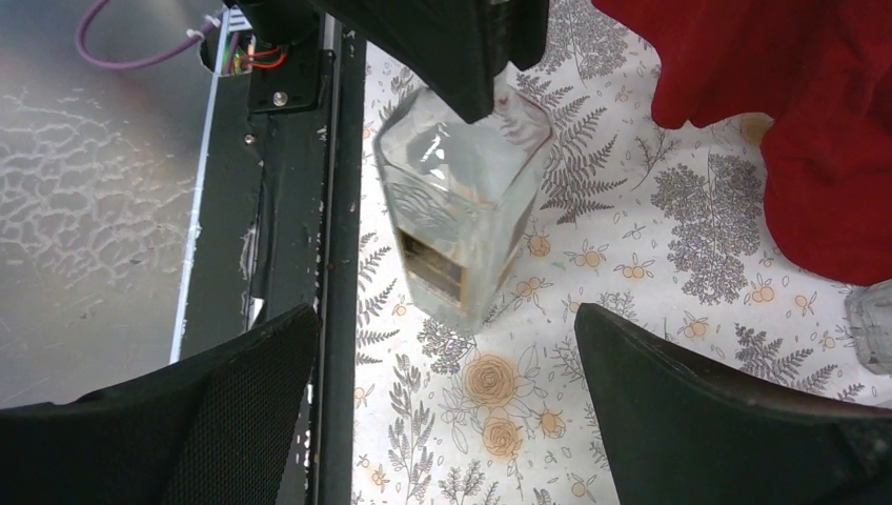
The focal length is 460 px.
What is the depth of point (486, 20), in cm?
12.7
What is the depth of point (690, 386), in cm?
8.0
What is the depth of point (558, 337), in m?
0.356
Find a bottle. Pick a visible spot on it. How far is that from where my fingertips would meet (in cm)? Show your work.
Where the fingertips would meet: at (447, 313), depth ≈ 14.9 cm
Bottle: at (463, 170), depth ≈ 18.6 cm
Ahead = object depth - fingertip depth = 18.6 - 14.9 = 3.7 cm
Right of the fingertips ≈ 0.6 cm
Down from the fingertips ≈ -5.4 cm
Straight-line distance = √(ahead² + right² + down²) = √(3.7² + 0.6² + (-5.4)²) = 6.6 cm
